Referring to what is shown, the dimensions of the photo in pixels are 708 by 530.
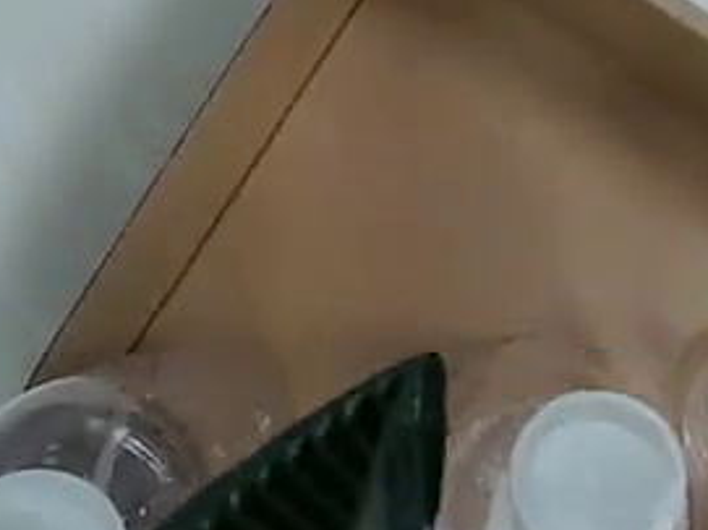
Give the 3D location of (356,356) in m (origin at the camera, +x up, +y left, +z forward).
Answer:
(-0.022, -0.001, 0.280)

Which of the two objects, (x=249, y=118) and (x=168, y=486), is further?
(x=249, y=118)

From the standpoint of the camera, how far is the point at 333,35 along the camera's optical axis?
28.1 cm

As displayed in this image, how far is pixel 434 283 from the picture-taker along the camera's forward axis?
28.0cm

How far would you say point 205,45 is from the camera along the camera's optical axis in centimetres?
28.9

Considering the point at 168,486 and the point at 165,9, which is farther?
the point at 165,9

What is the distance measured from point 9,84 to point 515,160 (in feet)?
0.397

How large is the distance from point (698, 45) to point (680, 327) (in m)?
0.084

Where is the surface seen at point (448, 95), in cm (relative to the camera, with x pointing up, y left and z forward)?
(4.1, -2.2, 28.2)

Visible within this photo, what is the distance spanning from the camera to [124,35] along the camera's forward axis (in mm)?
290

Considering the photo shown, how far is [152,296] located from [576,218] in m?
0.100

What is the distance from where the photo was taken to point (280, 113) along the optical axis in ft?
0.920

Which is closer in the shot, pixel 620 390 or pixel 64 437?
pixel 64 437

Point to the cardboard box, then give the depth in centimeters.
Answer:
(529,165), 28.1 centimeters

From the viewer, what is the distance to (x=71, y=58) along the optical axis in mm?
291

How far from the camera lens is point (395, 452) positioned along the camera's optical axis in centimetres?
12.6

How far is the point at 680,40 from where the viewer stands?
226 mm

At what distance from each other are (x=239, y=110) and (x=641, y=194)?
100mm
